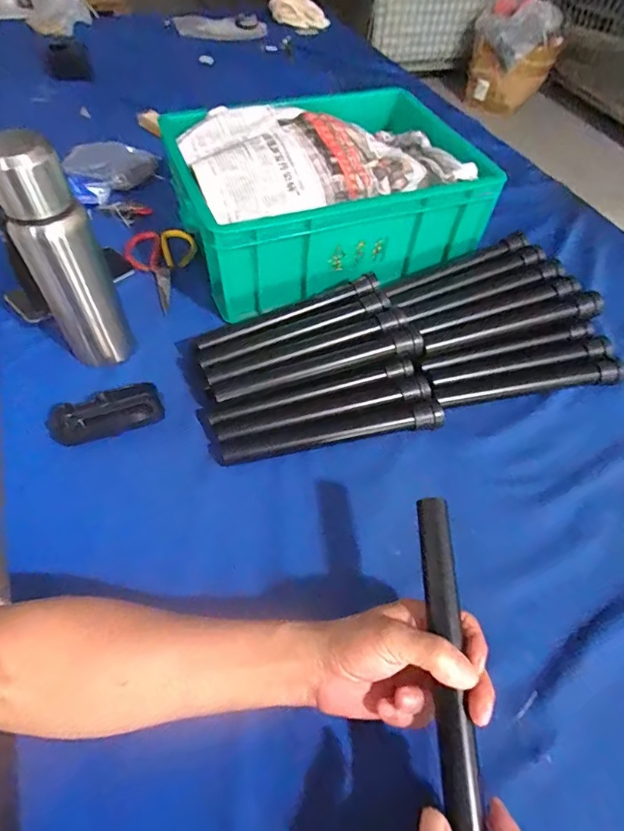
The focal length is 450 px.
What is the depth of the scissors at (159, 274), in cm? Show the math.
Edges: (194, 238), (160, 304)
Actual size across the view ≈ 10.8 cm
Size in the image = √((194 - 160)² + (304 - 238)²) = 74 px
Depth = focal length × actual size / size in the image = 450 × 10.8 / 74 = 65.7 cm
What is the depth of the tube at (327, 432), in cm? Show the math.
Edges: (211, 453), (443, 410)
Actual size across the view ≈ 26.0 cm
Size in the image = √((443 - 211)² + (453 - 410)²) = 236 px
Depth = focal length × actual size / size in the image = 450 × 26.0 / 236 = 49.6 cm
